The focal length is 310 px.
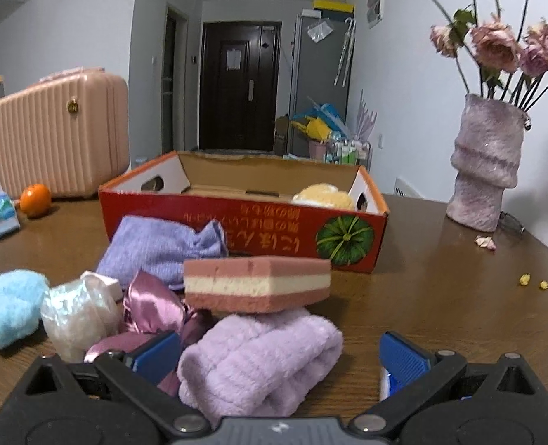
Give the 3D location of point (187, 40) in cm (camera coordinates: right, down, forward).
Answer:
(-117.8, -252.6, 355.9)

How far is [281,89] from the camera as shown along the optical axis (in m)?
4.422

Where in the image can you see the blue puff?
(8, 308)

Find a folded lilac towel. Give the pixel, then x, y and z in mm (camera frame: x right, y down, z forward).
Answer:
[260, 361], at (-8, 72, 149)

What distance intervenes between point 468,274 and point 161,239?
359 mm

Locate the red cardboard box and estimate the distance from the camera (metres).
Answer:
(239,223), 0.314 metres

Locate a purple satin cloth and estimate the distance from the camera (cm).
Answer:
(152, 304), 17.7 cm

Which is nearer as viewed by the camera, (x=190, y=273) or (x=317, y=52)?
(x=190, y=273)

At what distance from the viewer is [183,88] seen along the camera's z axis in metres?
3.710

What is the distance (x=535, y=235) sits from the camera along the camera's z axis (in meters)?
0.502

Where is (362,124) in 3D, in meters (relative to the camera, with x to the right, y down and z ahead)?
(0.662, -0.762, 2.208)

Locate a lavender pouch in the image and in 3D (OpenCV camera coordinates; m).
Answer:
(161,250), at (-0.103, 0.024, 0.268)

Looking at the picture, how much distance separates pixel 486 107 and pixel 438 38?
16.3 centimetres

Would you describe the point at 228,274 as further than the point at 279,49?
No

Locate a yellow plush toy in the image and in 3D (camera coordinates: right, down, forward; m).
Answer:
[326,196], at (0.062, -0.031, 0.366)

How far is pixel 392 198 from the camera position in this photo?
1.919 feet

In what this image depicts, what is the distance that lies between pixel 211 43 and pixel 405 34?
12.084 feet

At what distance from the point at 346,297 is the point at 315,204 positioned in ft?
0.397

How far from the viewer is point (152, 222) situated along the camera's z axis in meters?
0.300

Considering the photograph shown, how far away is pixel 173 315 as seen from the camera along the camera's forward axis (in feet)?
0.585

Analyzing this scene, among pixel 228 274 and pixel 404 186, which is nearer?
pixel 228 274

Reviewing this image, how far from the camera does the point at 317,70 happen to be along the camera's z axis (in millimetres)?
2701

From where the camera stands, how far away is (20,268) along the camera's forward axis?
0.285 metres
